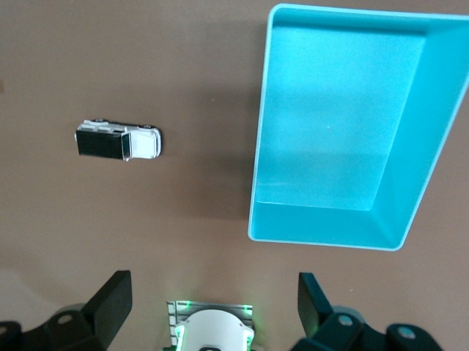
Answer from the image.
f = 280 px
Estimate the physical length of the jeep from the picture.
About 130 millimetres.
What's the grasp width for the jeep?
About 60 millimetres.
From this vantage point, how far off is the bin?
About 455 millimetres.
